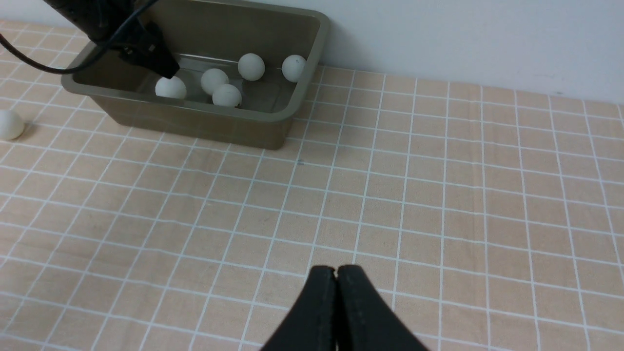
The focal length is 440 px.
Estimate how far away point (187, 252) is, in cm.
49.9
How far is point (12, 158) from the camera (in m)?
0.588
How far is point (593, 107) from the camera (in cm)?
63.1
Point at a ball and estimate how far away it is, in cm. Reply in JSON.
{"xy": [250, 62], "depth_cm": 64.6}
